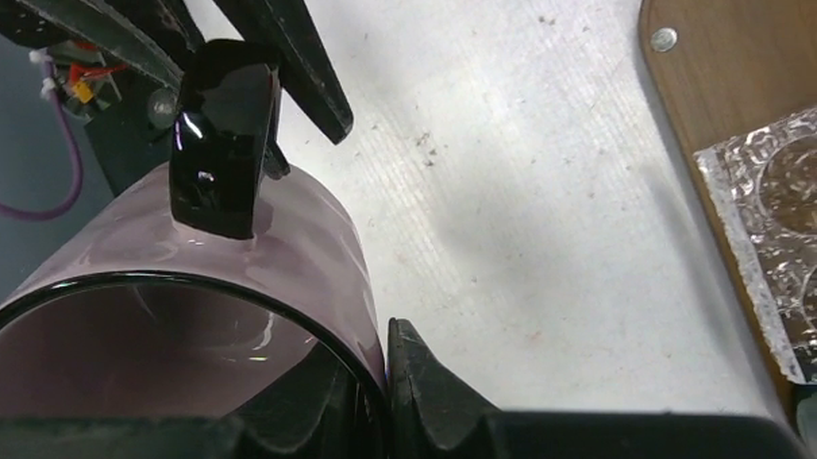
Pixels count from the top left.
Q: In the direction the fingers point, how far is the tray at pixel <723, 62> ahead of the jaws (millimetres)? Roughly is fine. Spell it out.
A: one hundred sixty-seven millimetres
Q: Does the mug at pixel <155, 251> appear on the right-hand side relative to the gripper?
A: nope
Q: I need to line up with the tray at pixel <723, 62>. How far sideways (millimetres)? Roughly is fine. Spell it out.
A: right one hundred seventy-five millimetres
